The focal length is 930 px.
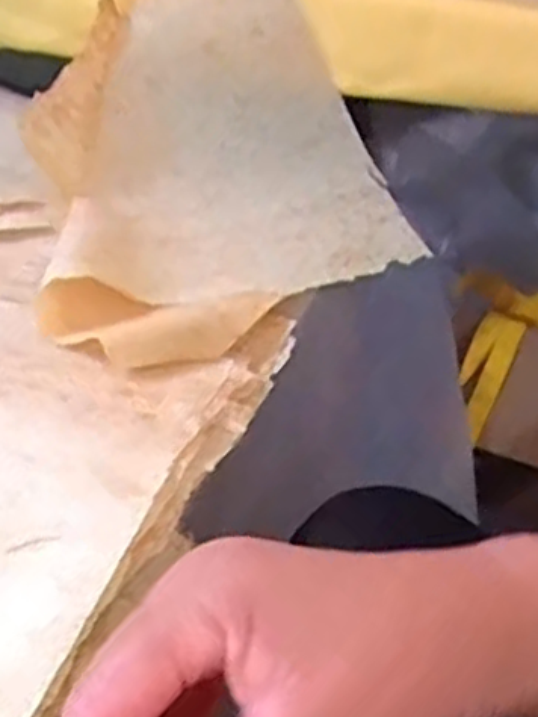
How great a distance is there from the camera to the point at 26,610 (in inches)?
16.25

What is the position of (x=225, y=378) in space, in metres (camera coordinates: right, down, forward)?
(-0.024, 0.012, 0.526)

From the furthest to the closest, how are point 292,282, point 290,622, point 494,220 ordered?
point 494,220, point 292,282, point 290,622

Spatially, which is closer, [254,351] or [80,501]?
[80,501]

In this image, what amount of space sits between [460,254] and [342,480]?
48.6cm

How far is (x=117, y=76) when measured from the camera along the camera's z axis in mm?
646

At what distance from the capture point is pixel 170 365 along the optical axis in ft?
1.740

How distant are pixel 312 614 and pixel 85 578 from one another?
21.2cm

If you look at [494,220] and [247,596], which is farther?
[494,220]

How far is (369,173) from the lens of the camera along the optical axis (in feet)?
2.129

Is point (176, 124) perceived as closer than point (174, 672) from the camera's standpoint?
No

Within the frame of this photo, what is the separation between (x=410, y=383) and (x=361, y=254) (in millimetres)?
165

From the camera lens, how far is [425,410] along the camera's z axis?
0.768 m

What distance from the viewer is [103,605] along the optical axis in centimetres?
41.9

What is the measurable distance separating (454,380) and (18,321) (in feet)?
1.264

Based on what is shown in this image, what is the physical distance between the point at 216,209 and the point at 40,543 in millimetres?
282

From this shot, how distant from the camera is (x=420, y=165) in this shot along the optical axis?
1045 mm

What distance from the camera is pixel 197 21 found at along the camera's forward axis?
0.632 m

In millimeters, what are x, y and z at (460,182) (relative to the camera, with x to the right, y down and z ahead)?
(212, -193, 1036)

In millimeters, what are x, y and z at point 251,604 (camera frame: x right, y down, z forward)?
(-5, 64, 238)

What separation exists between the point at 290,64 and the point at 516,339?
1.115 feet

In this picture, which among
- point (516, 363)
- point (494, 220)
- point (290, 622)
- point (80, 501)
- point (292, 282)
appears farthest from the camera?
point (494, 220)

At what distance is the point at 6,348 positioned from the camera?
540 millimetres
